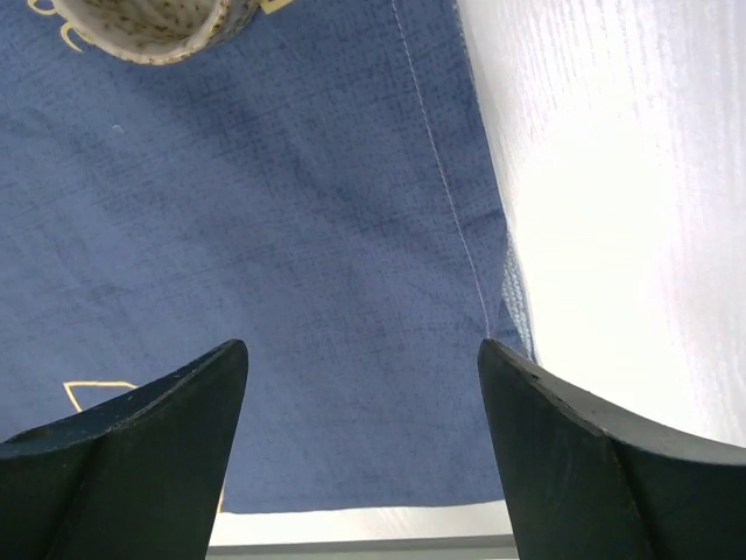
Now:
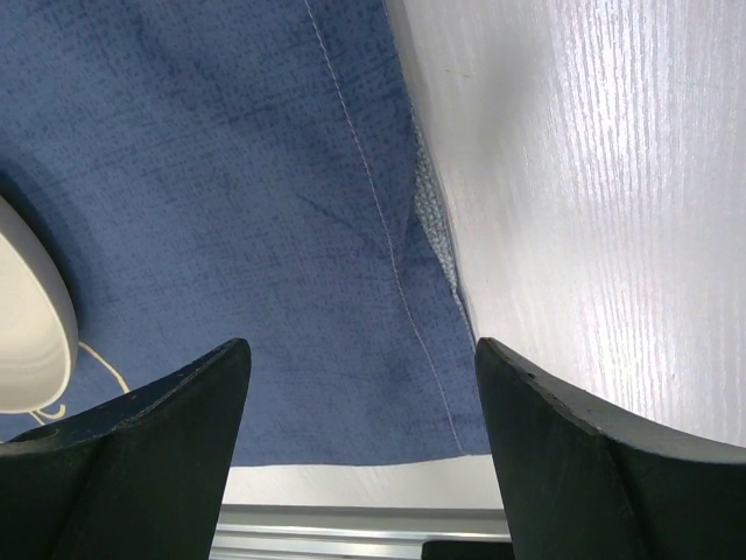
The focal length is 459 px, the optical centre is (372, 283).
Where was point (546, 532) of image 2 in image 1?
on the gripper
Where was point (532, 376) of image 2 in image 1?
on the gripper
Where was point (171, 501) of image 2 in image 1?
on the gripper
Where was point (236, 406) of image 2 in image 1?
on the gripper
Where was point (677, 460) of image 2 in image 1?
on the gripper
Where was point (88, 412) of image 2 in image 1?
on the gripper
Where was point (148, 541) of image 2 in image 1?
on the gripper
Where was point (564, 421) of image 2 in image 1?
on the gripper
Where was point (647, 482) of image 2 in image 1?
on the gripper
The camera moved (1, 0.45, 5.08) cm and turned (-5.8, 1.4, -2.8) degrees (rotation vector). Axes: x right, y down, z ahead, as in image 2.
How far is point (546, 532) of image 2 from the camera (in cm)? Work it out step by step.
Match in image 1: it moves with the camera, so can't triangulate
Depth by eye: about 9.2 cm
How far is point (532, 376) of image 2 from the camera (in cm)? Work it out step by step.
Match in image 1: it moves with the camera, so can't triangulate
Depth by eye: about 10.9 cm
